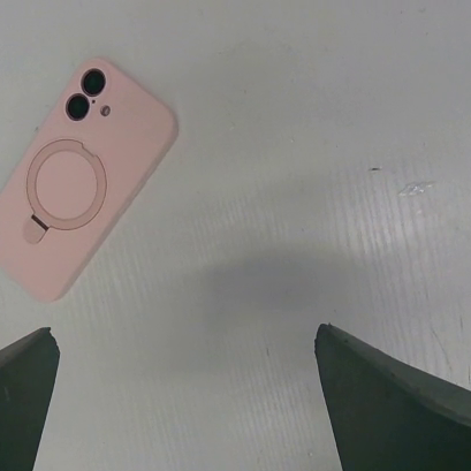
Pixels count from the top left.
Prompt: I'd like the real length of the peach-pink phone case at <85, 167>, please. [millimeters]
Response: 151 millimeters

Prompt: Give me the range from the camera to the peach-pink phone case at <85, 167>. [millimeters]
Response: 278 millimeters

